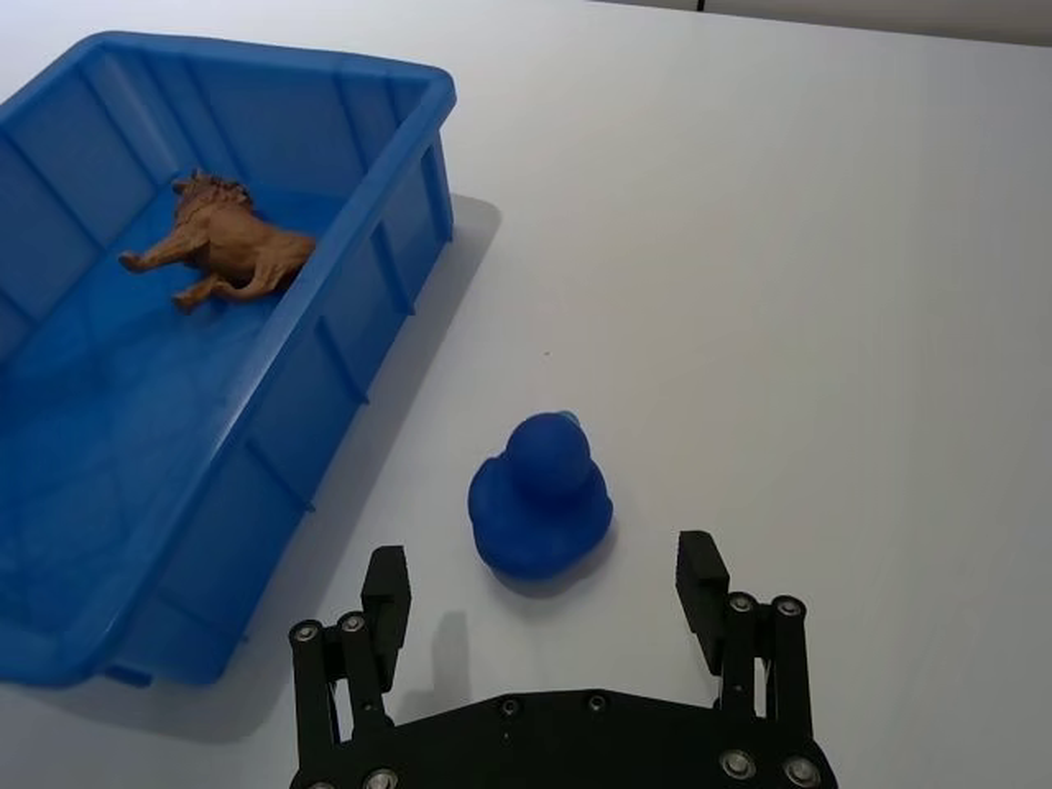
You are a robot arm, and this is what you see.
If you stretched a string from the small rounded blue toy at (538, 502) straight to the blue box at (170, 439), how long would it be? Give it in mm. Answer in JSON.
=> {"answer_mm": 152}
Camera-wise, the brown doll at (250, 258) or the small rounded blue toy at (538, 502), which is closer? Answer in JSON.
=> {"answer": "small rounded blue toy"}
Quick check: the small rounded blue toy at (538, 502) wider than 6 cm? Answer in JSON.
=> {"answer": false}
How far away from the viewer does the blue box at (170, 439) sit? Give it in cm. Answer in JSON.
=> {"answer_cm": 25.0}
